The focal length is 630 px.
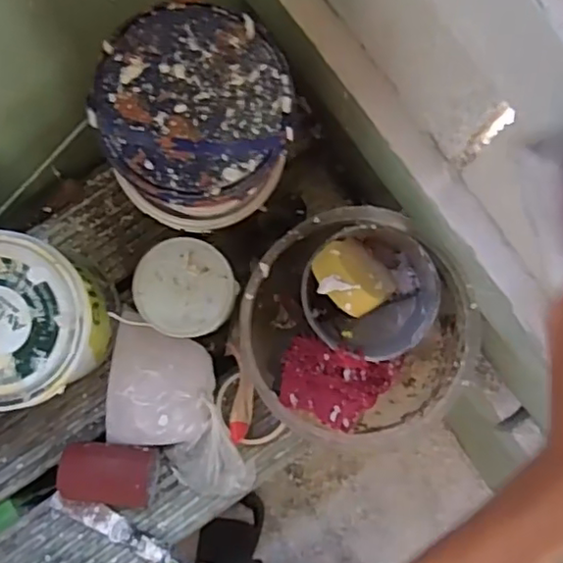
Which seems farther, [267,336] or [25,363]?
[267,336]

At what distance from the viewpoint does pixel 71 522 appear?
0.811m

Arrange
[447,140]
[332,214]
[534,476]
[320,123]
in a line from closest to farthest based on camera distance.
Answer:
[534,476] → [447,140] → [332,214] → [320,123]

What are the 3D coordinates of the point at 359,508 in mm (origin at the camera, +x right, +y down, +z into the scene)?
(165, 480, 1332)

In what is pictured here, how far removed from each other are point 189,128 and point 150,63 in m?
0.056

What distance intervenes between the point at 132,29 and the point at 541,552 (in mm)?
440

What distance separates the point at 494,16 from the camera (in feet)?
1.157

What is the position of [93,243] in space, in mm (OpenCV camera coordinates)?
(-248, -50, 842)

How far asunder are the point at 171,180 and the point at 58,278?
0.220 meters

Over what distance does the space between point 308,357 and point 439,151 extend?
10.34 inches

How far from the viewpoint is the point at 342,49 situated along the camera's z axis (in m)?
0.614

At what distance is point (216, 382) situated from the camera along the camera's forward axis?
80.5 cm

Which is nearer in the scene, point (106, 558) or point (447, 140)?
point (447, 140)

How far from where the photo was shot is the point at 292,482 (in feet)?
4.397

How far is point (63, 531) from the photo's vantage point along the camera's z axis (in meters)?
0.808

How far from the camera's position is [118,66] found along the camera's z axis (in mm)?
484

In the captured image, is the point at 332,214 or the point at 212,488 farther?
the point at 212,488

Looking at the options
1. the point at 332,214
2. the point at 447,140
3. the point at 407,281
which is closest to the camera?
the point at 447,140

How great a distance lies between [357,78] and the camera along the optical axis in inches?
24.04

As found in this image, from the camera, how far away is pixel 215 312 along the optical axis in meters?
0.684

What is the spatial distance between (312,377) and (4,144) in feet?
1.379

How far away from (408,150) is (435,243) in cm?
9.6

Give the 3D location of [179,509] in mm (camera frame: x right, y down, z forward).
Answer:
(-130, 290, 805)
